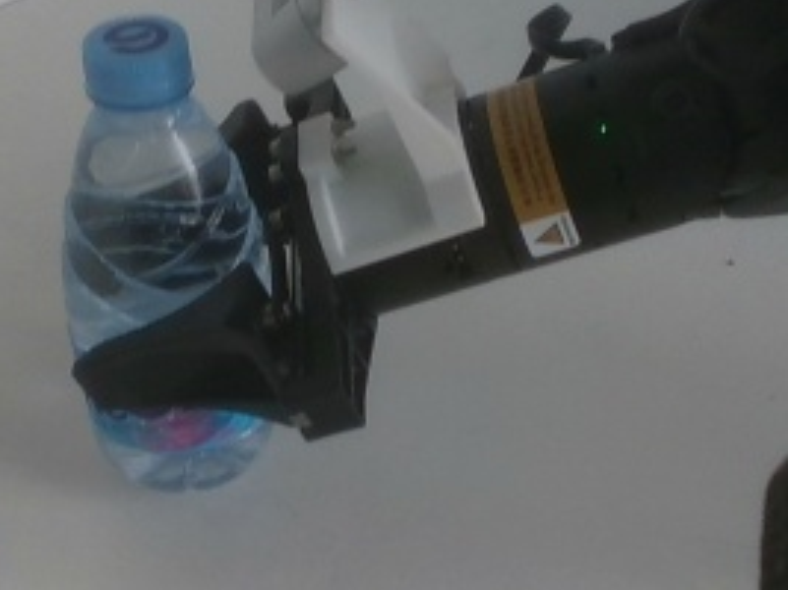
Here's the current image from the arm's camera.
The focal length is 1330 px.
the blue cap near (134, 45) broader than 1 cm yes
